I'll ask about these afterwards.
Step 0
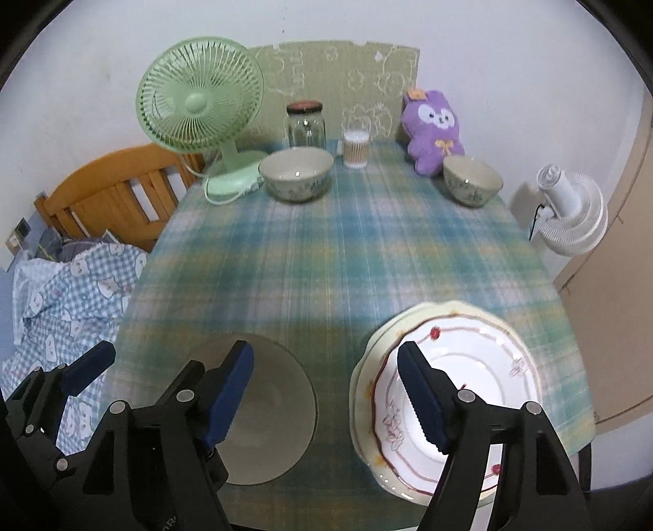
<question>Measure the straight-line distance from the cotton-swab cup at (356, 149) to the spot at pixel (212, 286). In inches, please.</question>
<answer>They're about 14.8 in apart.</answer>
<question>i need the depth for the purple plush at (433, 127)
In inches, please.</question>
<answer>Somewhere near 16.6 in.</answer>
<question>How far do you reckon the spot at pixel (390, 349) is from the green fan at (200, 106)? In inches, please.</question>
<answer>Close to 16.2 in.</answer>
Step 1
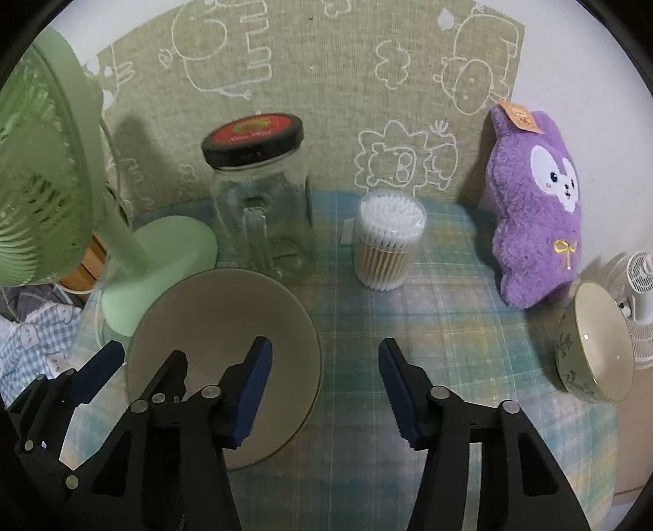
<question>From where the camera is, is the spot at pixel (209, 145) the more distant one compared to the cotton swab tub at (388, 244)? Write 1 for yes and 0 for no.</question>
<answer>0</answer>
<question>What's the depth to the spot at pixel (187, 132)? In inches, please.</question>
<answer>Roughly 9.1 in from the viewpoint.</answer>
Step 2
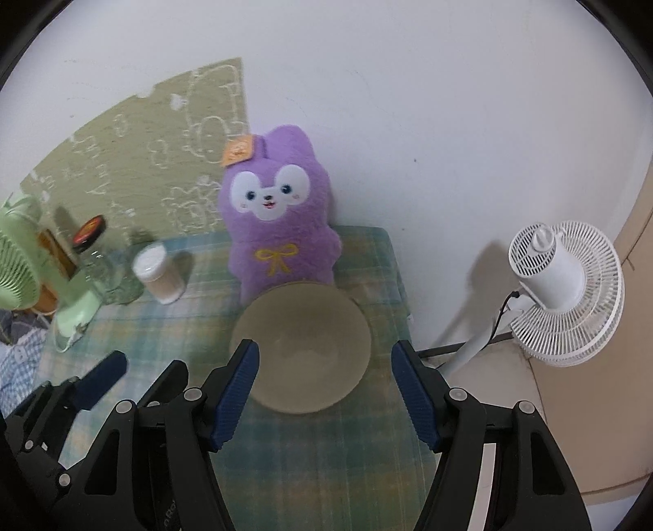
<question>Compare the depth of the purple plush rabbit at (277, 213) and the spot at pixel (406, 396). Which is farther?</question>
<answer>Probably the purple plush rabbit at (277, 213).</answer>
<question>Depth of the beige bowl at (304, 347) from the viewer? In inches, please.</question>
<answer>Its depth is about 9.9 in.</answer>
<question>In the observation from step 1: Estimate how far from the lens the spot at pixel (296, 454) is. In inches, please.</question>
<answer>Close to 5.9 in.</answer>
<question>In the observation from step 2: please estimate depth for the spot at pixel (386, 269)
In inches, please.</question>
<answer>13.5 in.</answer>
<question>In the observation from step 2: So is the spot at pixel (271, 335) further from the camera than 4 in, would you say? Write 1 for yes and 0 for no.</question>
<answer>1</answer>
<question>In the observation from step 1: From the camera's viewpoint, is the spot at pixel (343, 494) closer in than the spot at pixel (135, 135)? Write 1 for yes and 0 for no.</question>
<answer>1</answer>
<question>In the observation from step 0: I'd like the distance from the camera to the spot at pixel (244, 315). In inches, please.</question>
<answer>Around 11.7 in.</answer>
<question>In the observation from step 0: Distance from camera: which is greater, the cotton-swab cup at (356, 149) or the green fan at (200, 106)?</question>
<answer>The more distant is the cotton-swab cup.</answer>
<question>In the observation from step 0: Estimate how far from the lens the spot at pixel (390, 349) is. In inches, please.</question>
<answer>8.7 in.</answer>
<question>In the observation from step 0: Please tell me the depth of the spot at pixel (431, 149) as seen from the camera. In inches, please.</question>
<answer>That's 17.3 in.</answer>
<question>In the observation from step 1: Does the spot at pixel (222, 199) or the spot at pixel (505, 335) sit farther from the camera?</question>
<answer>I think the spot at pixel (505, 335).</answer>
